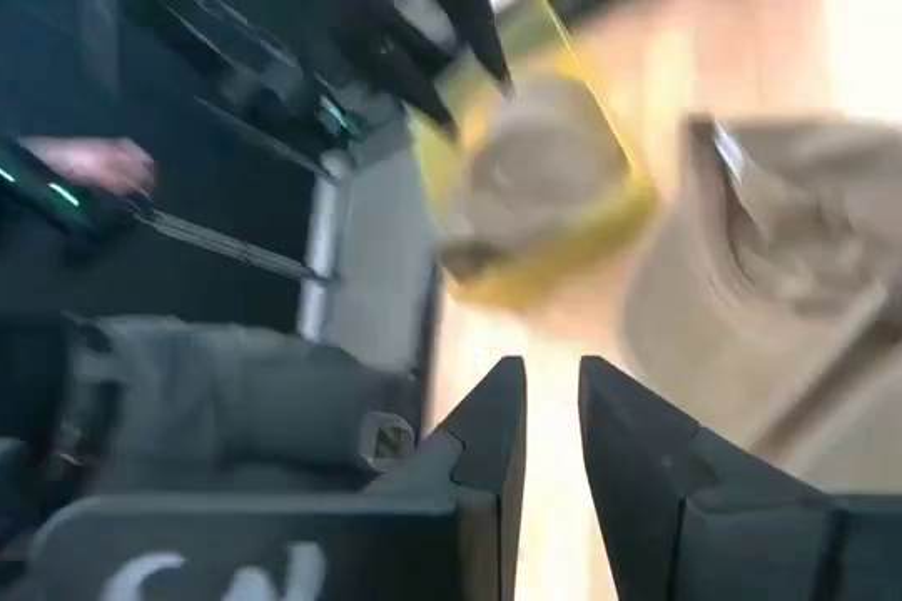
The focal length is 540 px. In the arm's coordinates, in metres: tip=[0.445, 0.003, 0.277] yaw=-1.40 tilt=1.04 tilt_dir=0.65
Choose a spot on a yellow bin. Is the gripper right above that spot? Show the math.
Yellow bin: at (617, 211)
Where the gripper would land: (827, 523)
Offset right in the picture: about -0.075 m
Offset up in the picture: about 0.218 m
Picture right, in the arm's axes = (cos(yaw), sin(yaw)) = (cos(-1.40), sin(-1.40)) = (0.170, -0.985)
Picture up, in the arm's axes = (-sin(yaw), cos(yaw)) = (0.985, 0.170)
Move = offset right * picture right + offset up * picture up = -0.075 * (0.170, -0.985) + 0.218 * (0.985, 0.170) = (0.202, 0.111) m
Target = tip + move = (0.445, 0.003) + (0.202, 0.111) = (0.647, 0.114) m
Distance to move = sqrt(0.202^2 + 0.111^2) = 0.230 m
Lined up (within 0.02 m)? 0.230 >= 0.02, so no
